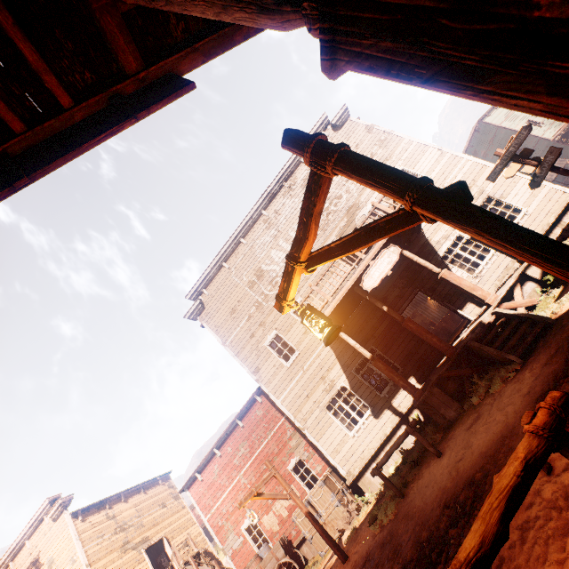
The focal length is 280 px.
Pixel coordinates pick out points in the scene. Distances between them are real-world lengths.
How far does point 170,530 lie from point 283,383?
54.4 ft

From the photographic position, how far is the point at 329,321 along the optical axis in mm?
2600

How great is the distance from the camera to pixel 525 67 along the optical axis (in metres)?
0.77

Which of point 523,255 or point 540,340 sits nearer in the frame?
point 523,255

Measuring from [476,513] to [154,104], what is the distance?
237 inches

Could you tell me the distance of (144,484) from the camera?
71.2ft

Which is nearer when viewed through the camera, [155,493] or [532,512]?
[532,512]

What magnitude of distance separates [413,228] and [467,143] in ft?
104

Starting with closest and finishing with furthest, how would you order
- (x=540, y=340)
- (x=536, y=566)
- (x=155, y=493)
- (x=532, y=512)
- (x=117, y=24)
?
(x=117, y=24) < (x=536, y=566) < (x=532, y=512) < (x=540, y=340) < (x=155, y=493)

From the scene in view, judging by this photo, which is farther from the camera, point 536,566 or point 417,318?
point 417,318

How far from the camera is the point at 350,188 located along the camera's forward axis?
14523mm

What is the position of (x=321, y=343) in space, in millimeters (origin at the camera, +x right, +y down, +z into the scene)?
(1678, 2689, 12938)

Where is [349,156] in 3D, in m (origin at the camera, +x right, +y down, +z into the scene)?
(0.44, -0.86, 1.92)

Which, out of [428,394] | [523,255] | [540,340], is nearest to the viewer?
[523,255]

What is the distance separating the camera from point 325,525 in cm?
1165

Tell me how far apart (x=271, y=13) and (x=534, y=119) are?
42465 millimetres

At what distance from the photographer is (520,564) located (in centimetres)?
263

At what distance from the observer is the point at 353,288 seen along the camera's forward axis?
408 inches

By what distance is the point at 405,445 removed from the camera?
10.8m

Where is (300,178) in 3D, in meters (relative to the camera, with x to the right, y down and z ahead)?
(0.87, -5.95, 15.94)

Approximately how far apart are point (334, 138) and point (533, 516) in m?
16.6

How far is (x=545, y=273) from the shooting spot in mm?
8164

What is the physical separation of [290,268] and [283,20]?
5.69 feet
